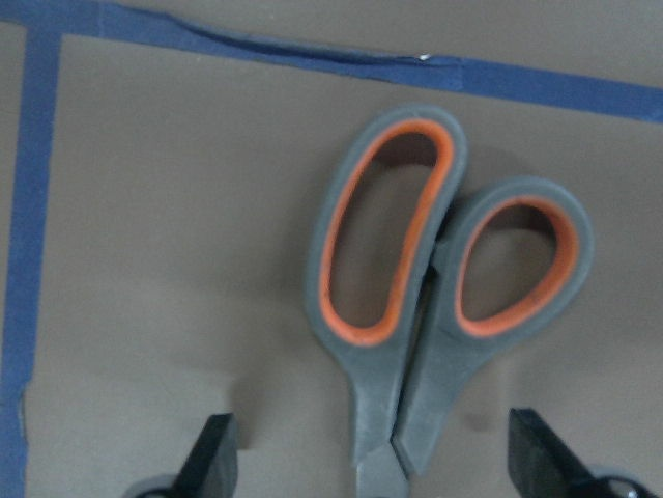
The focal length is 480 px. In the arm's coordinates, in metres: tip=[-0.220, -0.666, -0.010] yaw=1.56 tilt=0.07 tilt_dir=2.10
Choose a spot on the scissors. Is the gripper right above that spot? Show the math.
Scissors: pixel (406, 381)
Going straight down, the gripper lands at: (369, 424)
Offset right in the picture ≈ 0.010 m
Offset up in the picture ≈ 0.019 m
Picture right, in the arm's axes = (cos(yaw), sin(yaw)) = (cos(1.56), sin(1.56)) = (0.011, 1.000)
Picture up, in the arm's axes = (-sin(yaw), cos(yaw)) = (-1.000, 0.011)
Move = offset right × picture right + offset up × picture up = 0.010 × (0.011, 1.000) + 0.019 × (-1.000, 0.011) = (-0.019, 0.010) m
Target = tip + move = (-0.220, -0.666) + (-0.019, 0.010) = (-0.239, -0.656) m
Distance to move = √((-0.019)² + 0.010²) = 0.021 m
Lined up (within 0.02 m)? 0.021 ≥ 0.02, so no
